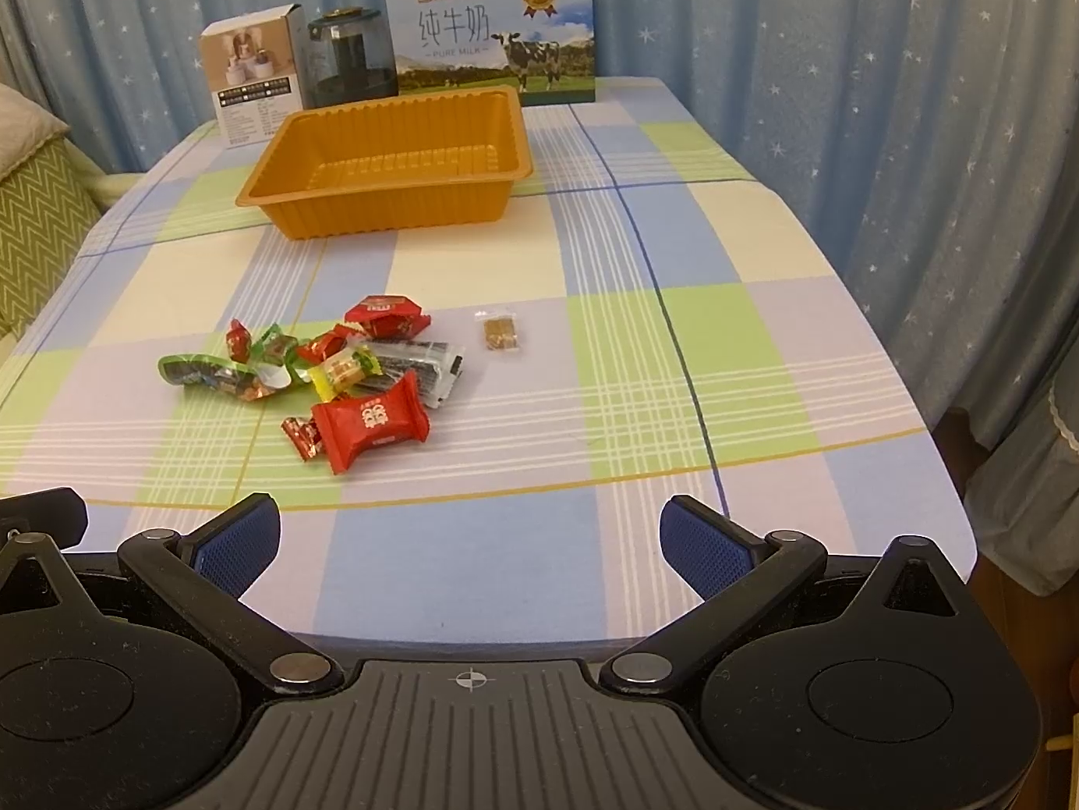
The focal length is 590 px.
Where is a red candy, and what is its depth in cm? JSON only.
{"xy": [352, 424], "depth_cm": 34.4}
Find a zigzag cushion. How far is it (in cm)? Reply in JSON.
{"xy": [14, 247], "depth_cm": 103.4}
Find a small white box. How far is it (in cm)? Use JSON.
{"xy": [252, 54], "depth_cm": 70.1}
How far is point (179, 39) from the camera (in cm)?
106.3
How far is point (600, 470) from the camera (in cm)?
33.1
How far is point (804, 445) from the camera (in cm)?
32.0
